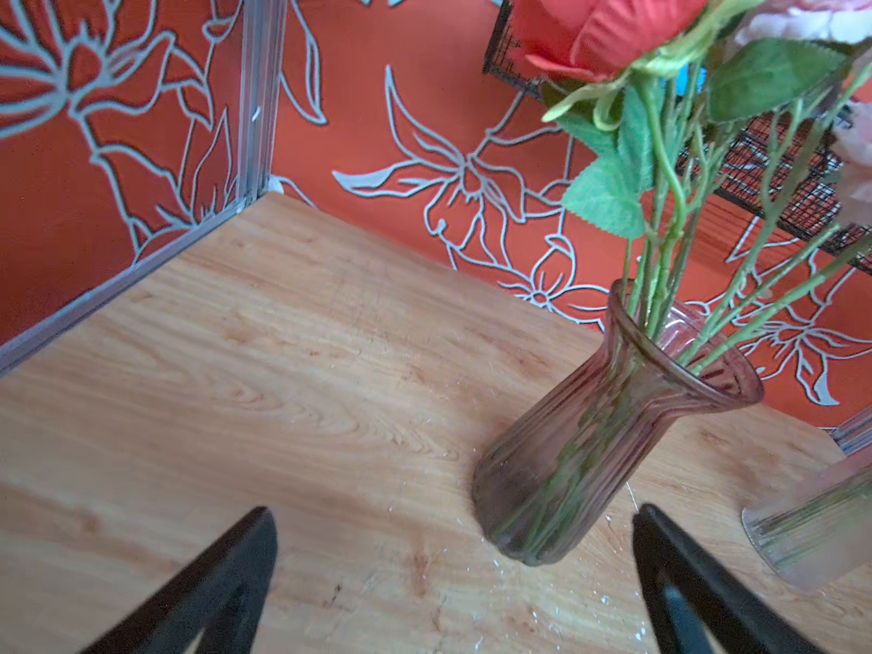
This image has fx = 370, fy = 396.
The remaining forward travel before the fingers are even with the red rose is 10.0 cm.
Taken left-right from the claw, the red rose is located 5.0 cm right.
Relative to the end effector, the vase seen at (554, 468) falls on the right.
Counting only the direction the gripper points, the vase seen at (554, 468) is ahead of the jaw tips by 12.3 cm.
In the wrist view, the vertical jog that puts the tool tip in line with the red rose is 11.2 cm up.
